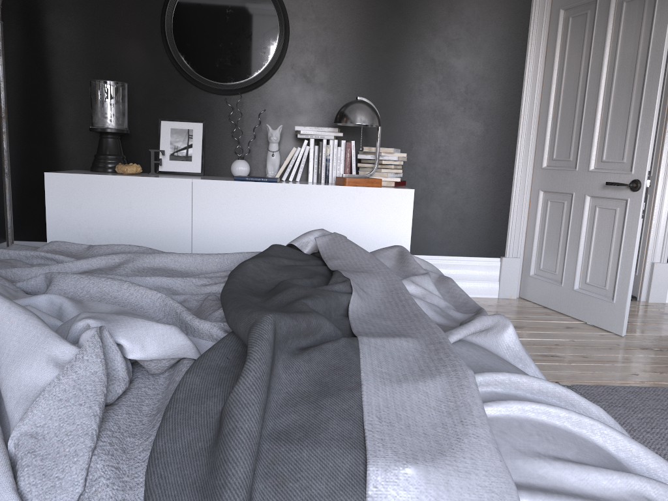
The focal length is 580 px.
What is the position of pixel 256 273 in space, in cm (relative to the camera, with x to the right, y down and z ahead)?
(-23, 3, 171)

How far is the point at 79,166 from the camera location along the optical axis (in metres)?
4.31

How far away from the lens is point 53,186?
3.70 meters

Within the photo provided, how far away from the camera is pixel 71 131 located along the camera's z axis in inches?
168

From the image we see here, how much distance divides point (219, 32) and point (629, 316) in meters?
3.70

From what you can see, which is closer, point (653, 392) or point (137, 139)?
point (653, 392)

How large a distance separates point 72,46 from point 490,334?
12.8ft

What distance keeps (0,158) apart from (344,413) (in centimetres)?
423

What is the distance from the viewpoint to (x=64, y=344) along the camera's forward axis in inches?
37.0

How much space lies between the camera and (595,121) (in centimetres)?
399

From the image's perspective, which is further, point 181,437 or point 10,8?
point 10,8

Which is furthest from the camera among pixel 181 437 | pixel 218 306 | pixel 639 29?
pixel 639 29

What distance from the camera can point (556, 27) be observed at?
433 cm

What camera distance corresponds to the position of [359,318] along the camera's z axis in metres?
1.37

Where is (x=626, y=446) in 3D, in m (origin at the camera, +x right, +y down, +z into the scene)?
(0.52, 0.33, 1.02)

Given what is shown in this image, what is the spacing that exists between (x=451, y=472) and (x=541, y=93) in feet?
14.1

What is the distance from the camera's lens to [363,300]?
1.54 metres

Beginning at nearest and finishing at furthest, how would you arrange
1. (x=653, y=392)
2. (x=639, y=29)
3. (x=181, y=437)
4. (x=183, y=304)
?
1. (x=181, y=437)
2. (x=183, y=304)
3. (x=653, y=392)
4. (x=639, y=29)

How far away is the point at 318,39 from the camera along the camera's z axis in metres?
4.29

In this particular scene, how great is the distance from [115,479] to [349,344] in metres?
0.45

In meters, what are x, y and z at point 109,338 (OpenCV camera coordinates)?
(-0.39, 0.13, 1.01)

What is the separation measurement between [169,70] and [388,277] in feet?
10.4
